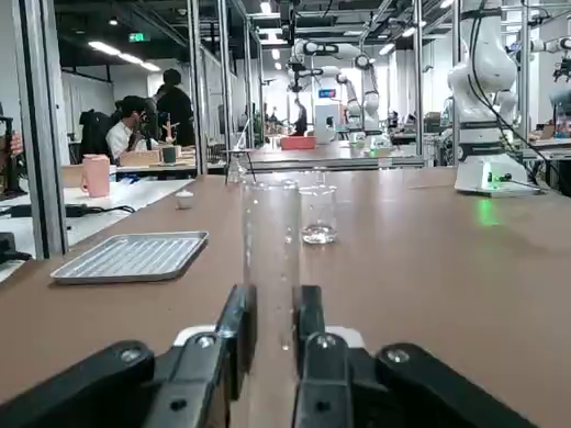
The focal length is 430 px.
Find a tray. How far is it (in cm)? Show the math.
Location: (129, 257)
Opposite edges: (71, 261), (197, 255)
Apparent size = √((197 − 71)² + (261 − 255)²) = 126 px
Real size ≈ 20.5 cm
Depth = focal length × real size / apparent size = 430 × 20.5 / 126 = 70.0 cm
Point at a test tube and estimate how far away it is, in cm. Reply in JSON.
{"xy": [270, 203], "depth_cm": 13.4}
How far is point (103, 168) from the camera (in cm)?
156.2
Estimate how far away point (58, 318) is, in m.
0.510
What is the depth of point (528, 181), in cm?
125.2
